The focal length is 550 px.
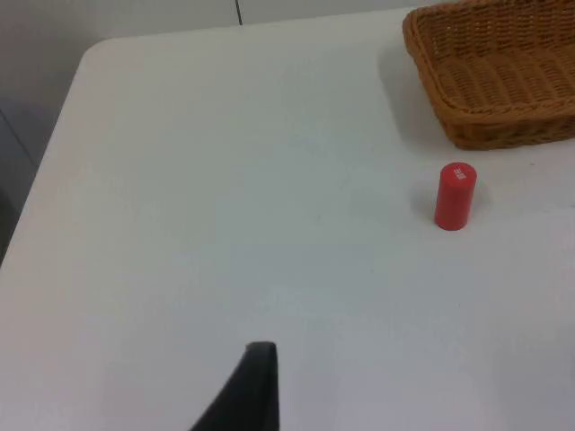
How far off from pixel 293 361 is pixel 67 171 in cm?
33.5

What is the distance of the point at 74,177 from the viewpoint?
0.585 m

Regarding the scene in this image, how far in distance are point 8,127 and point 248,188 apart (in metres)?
0.508

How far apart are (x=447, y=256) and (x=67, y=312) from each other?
0.329 metres

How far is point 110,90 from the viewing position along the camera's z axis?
68.5cm

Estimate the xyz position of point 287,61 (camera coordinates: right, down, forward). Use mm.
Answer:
(-5, -206, 691)

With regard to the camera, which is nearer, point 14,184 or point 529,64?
point 529,64

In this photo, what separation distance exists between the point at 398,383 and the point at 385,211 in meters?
0.170

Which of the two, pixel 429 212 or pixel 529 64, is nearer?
pixel 429 212

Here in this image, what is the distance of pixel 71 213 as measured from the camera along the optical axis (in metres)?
0.552

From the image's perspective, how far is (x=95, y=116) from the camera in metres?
0.652

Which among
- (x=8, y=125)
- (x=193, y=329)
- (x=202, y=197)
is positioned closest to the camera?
(x=193, y=329)

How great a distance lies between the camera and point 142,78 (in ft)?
2.280

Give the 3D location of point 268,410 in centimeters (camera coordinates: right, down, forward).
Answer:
(-0.5, 4.4, 13.3)

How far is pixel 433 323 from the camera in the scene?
0.436 metres

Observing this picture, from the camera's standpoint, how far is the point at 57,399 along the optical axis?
42.3cm

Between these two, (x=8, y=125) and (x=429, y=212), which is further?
(x=8, y=125)

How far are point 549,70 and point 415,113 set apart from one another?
16.1 centimetres

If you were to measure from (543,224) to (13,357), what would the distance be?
461 mm

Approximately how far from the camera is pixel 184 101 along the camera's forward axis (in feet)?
2.152

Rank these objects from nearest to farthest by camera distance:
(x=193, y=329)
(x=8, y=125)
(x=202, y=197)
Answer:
(x=193, y=329) < (x=202, y=197) < (x=8, y=125)

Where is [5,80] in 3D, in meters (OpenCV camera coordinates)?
(-0.408, -0.208, 0.795)

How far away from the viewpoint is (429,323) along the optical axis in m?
0.437
